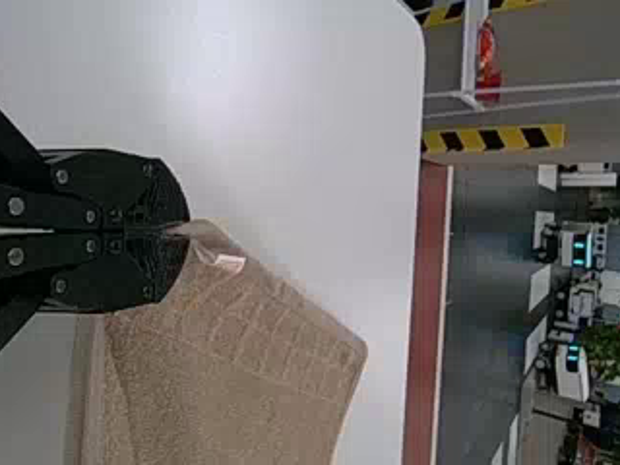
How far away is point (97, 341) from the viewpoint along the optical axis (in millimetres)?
224

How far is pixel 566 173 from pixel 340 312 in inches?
349.14

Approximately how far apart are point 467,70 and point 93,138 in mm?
1726

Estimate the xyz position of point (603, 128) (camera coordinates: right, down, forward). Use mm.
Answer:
(1207, -426, 1652)

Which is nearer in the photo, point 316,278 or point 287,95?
point 287,95

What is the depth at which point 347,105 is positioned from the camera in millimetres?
394

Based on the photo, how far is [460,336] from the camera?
11.062ft

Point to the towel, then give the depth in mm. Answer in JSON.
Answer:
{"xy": [239, 357], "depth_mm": 304}

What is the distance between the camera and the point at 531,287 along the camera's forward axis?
19.522ft

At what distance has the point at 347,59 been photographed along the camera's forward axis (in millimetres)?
389

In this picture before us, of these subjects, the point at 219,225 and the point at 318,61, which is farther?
the point at 318,61

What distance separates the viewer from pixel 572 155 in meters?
2.059

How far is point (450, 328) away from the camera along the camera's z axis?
3.155 metres

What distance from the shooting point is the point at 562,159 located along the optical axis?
220.8 centimetres

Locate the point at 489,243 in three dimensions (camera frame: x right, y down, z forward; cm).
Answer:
(172.3, 10.2, 394.5)

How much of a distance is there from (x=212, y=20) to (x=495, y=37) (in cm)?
204.2

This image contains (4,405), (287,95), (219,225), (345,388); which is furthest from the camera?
(345,388)

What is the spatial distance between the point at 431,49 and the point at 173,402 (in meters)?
2.182
